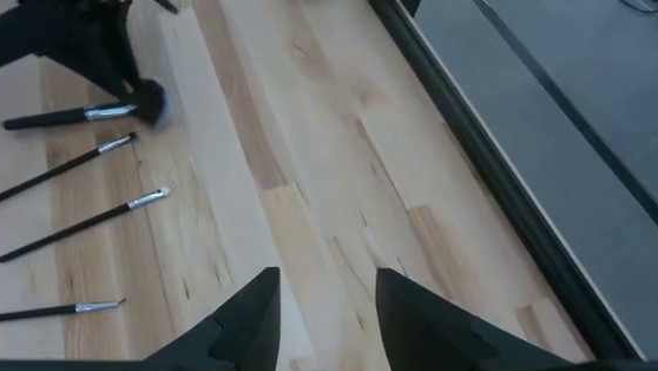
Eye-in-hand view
Say how far the tool tip is from the thin brush handle at <67, 308>. Answer: 25.4 centimeters
Give me the in-plane correction for aiming the gripper at the makeup brush at <147, 106>. Answer: 14.7 centimeters left, 2.4 centimeters up
how far ahead of the gripper tips is the makeup brush at <147, 106> along its axis Answer: 27.6 centimeters
